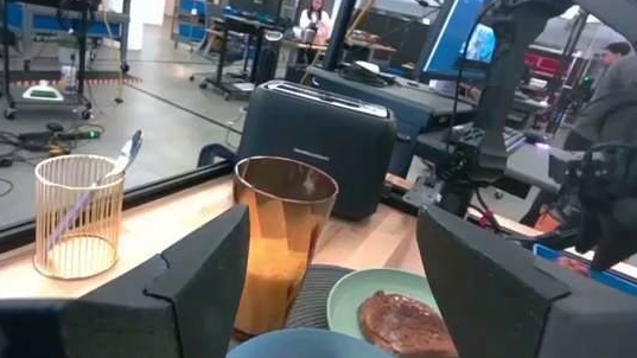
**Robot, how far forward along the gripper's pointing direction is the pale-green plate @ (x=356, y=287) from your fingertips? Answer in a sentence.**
Ignoring sideways offset, the pale-green plate @ (x=356, y=287) is ahead of the fingertips along the gripper's axis by 25.7 centimetres.

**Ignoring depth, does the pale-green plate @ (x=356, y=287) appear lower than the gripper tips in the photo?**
Yes.

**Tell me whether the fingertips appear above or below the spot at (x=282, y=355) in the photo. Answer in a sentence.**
In the photo, the fingertips are above the spot at (x=282, y=355).

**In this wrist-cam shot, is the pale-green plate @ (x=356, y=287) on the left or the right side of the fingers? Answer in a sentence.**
With the gripper as reference, the pale-green plate @ (x=356, y=287) sits to the right.

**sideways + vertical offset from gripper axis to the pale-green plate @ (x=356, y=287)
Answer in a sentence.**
The in-plane displacement from the gripper axis to the pale-green plate @ (x=356, y=287) amounts to 5.2 centimetres to the right and 23.2 centimetres down.

